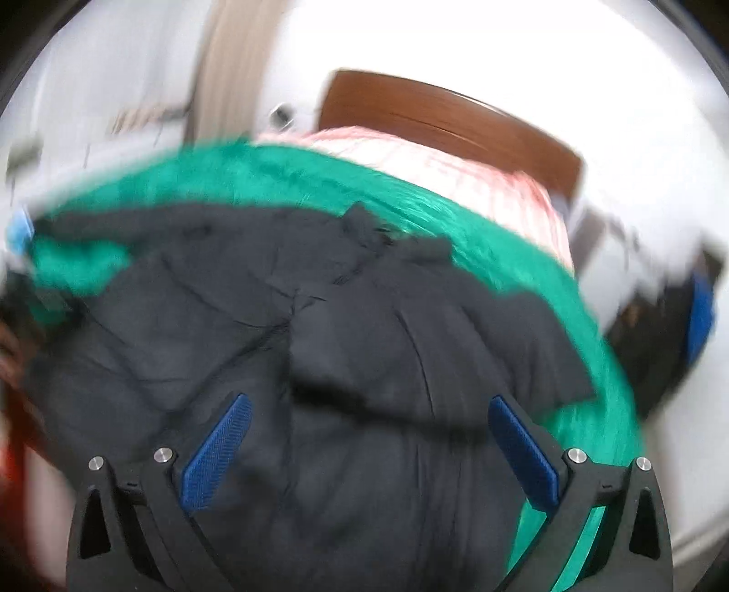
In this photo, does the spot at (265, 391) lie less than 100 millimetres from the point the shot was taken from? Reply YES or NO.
NO
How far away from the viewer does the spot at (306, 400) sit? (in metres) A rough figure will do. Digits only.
0.18
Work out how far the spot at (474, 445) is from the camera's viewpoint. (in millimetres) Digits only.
191
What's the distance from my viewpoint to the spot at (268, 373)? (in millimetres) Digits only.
188
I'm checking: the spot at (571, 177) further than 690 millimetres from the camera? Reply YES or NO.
YES
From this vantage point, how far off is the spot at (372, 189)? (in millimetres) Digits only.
766
